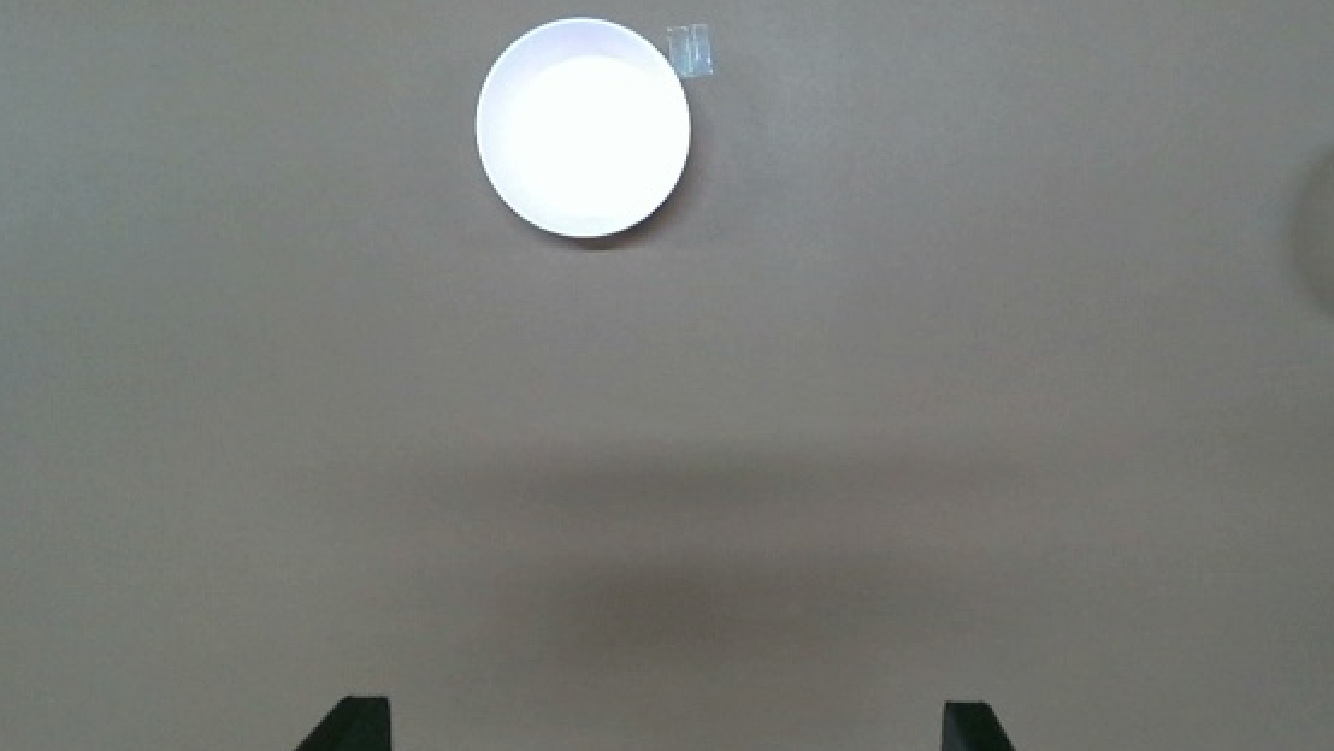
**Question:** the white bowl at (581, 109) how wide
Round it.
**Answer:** about 0.12 m

